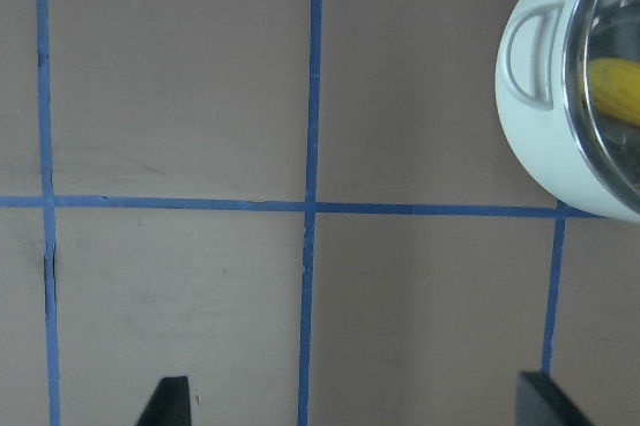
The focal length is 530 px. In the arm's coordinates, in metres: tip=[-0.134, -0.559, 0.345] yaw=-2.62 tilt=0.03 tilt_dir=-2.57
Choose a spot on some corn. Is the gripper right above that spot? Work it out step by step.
Corn: at (633, 91)
Spot straight below the gripper: (308, 218)
Error right in the image ≈ 0.252 m
Error up in the image ≈ 0.107 m
Image right, in the arm's axes = (cos(yaw), sin(yaw)) = (cos(-2.62), sin(-2.62)) = (-0.867, -0.498)
Image up, in the arm's axes = (-sin(yaw), cos(yaw)) = (0.498, -0.867)
Move = error right * image right + error up * image up = 0.252 * (-0.867, -0.498) + 0.107 * (0.498, -0.867) = (-0.165, -0.218) m
Goal = tip + move = (-0.134, -0.559) + (-0.165, -0.218) = (-0.299, -0.777) m
Length of the move = sqrt((-0.165)^2 + (-0.218)^2) = 0.273 m
Lined up (within 0.02 m)? 0.273 >= 0.02, so no
